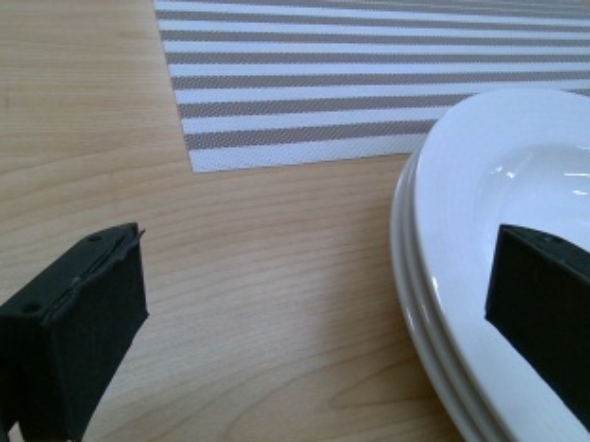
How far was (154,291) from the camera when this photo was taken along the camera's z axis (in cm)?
15.6

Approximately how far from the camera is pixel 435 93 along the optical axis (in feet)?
0.919

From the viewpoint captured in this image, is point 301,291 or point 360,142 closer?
point 301,291

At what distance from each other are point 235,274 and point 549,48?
1.178 feet

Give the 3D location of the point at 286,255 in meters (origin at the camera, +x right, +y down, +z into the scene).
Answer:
(-0.004, 0.015, 0.180)

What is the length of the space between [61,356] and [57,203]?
126mm

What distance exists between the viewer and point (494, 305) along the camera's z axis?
9.3 cm

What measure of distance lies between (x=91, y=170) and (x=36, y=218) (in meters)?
0.031

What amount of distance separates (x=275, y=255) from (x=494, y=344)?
91 mm

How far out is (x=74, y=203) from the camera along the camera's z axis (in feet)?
0.553

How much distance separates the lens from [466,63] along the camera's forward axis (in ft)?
1.027

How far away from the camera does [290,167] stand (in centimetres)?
20.9

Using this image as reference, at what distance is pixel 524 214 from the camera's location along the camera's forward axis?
0.196m

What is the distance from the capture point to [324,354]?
0.159 meters

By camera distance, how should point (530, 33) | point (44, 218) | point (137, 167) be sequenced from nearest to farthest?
point (44, 218)
point (137, 167)
point (530, 33)

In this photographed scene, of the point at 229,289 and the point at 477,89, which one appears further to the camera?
the point at 477,89

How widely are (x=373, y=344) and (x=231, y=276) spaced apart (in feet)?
0.209

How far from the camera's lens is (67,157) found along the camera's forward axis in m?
0.180

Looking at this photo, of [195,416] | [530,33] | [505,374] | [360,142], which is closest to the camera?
[505,374]

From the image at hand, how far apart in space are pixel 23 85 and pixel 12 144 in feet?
0.132

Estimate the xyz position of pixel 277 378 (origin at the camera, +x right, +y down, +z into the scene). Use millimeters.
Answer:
(-7, 58, 150)

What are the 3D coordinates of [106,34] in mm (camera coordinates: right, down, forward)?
(-110, -108, 234)

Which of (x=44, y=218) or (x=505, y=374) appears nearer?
(x=505, y=374)
